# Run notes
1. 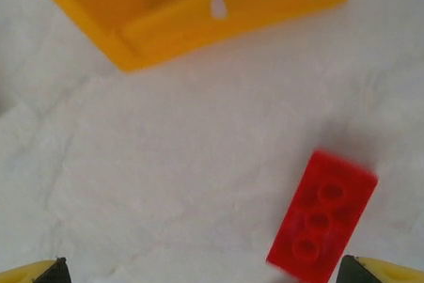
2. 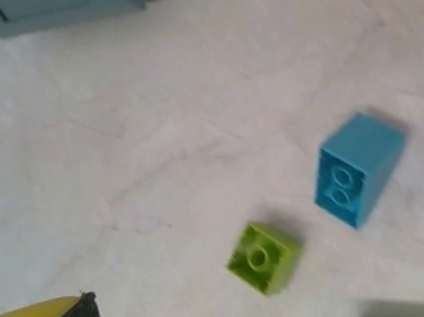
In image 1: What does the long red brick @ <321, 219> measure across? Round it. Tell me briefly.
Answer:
Looks like 0.03m.
